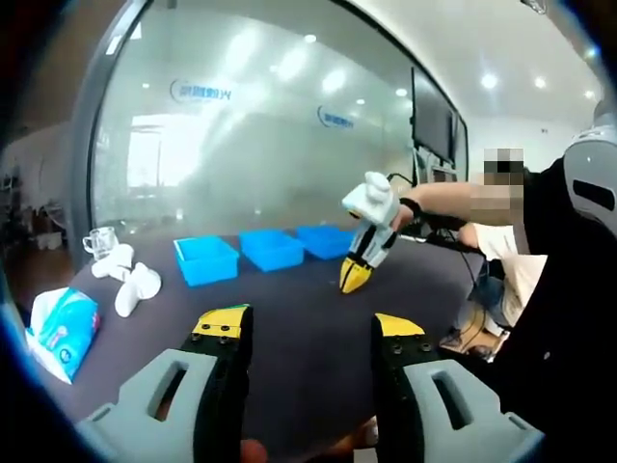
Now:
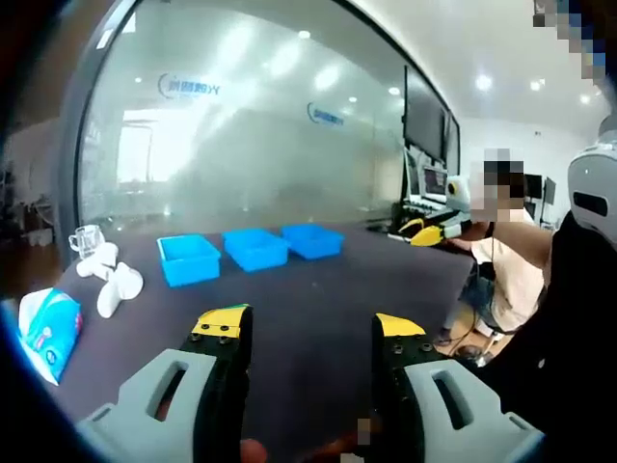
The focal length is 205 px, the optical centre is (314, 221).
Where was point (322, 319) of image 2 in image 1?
[339, 315]
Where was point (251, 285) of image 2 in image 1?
[268, 285]
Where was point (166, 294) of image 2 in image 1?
[184, 294]
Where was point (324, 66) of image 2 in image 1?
[331, 69]
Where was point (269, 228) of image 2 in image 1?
[284, 229]
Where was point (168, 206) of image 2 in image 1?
[180, 210]
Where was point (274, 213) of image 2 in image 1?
[287, 215]
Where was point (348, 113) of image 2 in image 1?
[357, 115]
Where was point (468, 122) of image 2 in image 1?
[475, 121]
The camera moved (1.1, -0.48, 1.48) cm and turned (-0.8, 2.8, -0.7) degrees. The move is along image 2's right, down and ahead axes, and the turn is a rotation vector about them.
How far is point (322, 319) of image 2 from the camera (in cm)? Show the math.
In image 1: (339, 315)
Lens distortion: too large to triangulate
Depth by eye ≈ 27.7 cm
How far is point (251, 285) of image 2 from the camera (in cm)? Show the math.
In image 1: (268, 285)
Lens distortion: small
With the camera's turn undone = (268, 285) rotated by (0.8, -2.8, 0.7) degrees = (257, 282)
Parallax in x = 257 - 251 = 6 px, too small to triangulate
Depth by eye ≈ 35.6 cm
